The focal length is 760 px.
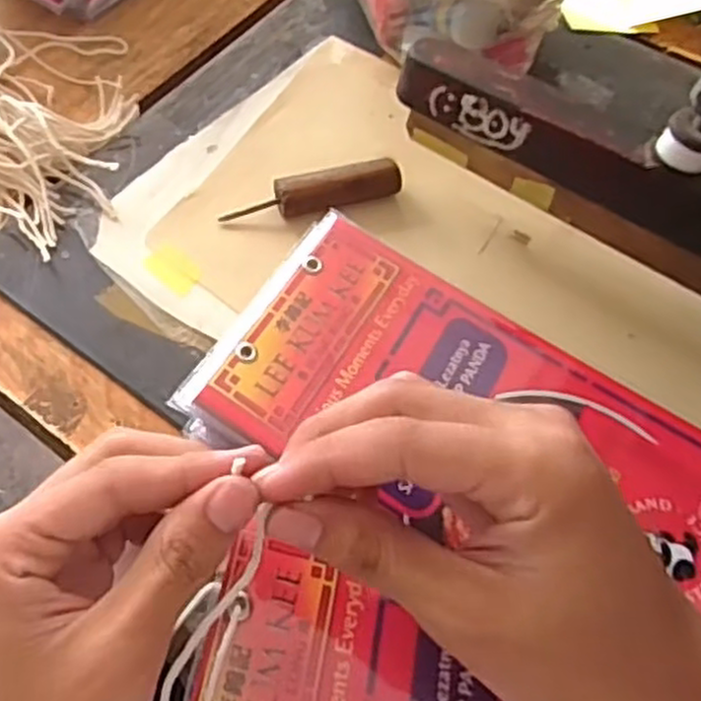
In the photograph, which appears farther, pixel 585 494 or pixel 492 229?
pixel 492 229

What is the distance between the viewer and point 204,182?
39.8 cm

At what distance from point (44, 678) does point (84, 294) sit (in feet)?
0.656

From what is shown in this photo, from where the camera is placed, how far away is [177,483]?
0.705 feet

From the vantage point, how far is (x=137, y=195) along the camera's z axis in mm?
386

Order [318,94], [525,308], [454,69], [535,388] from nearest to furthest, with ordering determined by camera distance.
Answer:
1. [535,388]
2. [454,69]
3. [525,308]
4. [318,94]

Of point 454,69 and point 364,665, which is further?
point 454,69

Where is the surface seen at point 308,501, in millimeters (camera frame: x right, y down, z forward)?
(-13, 41, 218)

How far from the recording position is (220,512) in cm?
21.2

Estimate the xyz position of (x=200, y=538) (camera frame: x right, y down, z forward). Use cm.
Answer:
(-4.2, 5.1, 20.9)

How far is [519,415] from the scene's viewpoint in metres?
0.233

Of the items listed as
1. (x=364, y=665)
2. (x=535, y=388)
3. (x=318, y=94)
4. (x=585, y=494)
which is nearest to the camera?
(x=585, y=494)

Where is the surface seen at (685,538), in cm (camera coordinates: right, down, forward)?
(11.6, 6.4, 30.0)

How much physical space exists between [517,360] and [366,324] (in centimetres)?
6.1

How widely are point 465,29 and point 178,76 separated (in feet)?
0.561

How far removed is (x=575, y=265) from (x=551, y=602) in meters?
0.221

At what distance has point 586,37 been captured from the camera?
20.34 inches

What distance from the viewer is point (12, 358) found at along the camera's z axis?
1.093ft

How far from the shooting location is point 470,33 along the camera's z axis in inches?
16.39

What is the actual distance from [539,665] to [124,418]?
0.628 feet

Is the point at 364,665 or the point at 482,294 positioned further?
the point at 482,294

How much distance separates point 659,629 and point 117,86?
0.369 meters

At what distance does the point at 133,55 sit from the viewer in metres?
0.447
